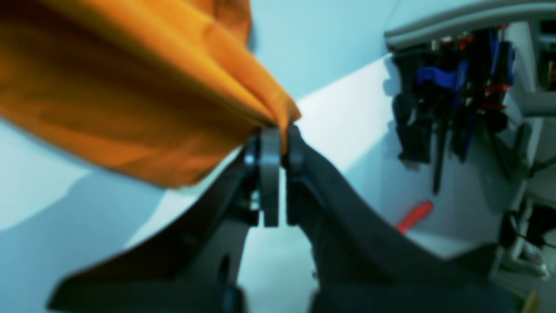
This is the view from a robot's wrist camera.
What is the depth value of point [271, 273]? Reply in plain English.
Relative to the camera, point [271, 273] sits at a depth of 27.9 centimetres.
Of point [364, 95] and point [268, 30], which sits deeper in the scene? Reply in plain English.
Given point [364, 95] and point [268, 30], the farther one from the lens is point [364, 95].
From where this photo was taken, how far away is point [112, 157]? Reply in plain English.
The distance from the camera to point [112, 157] is 16.0 centimetres.
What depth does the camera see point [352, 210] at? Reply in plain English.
The distance between the lens and point [352, 210] is 6.5 centimetres.
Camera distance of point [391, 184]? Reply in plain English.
From where the picture was taken, point [391, 184] is about 38.1 centimetres away.
